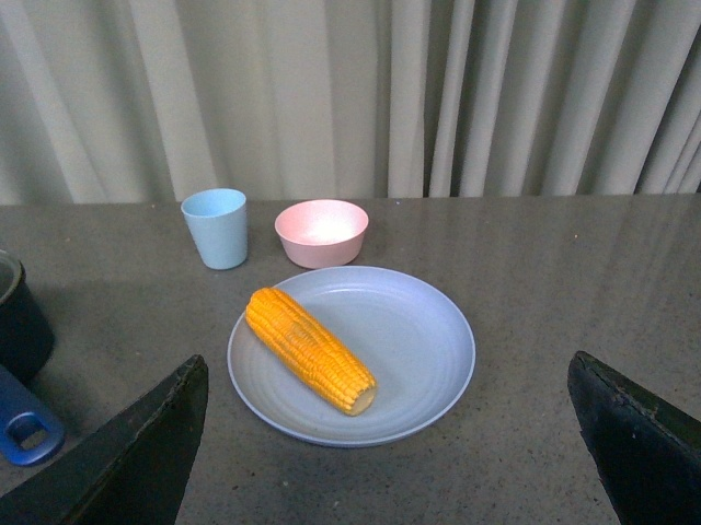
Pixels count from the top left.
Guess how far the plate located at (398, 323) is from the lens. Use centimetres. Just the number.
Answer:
45.7
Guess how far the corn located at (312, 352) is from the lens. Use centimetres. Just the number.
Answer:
36.9
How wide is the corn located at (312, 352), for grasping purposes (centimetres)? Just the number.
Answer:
4.6
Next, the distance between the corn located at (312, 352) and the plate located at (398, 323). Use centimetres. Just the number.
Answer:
12.1
